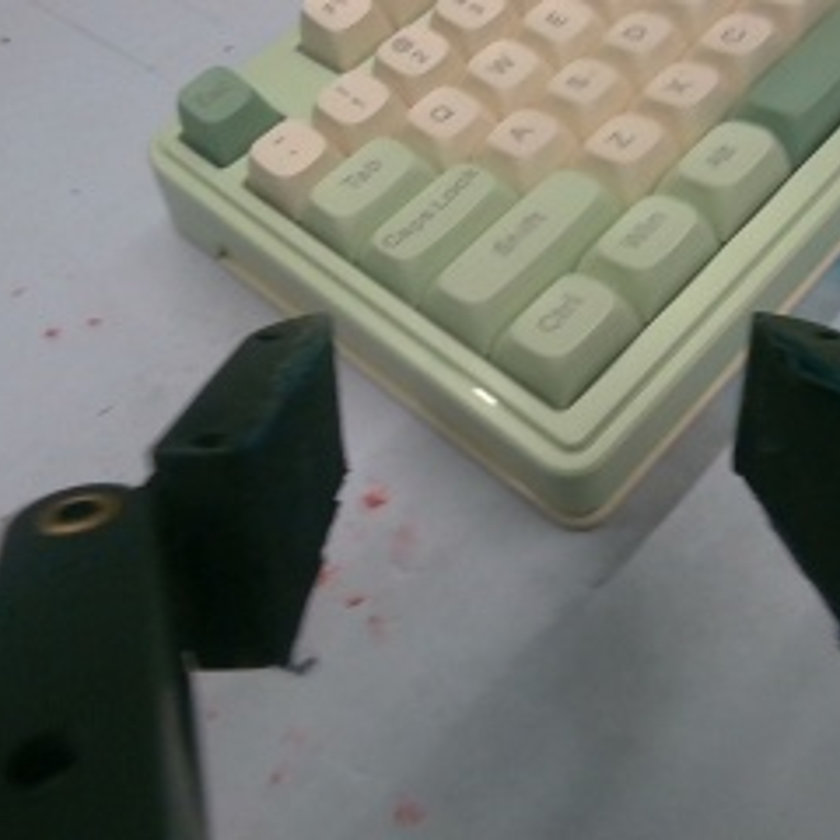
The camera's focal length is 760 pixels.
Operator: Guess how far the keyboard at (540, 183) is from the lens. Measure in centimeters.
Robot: 15 cm.
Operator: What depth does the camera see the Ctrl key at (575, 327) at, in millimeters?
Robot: 131 mm.
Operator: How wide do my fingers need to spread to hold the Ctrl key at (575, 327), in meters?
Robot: 0.02 m.
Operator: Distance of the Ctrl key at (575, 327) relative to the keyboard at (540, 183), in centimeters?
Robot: 4 cm.
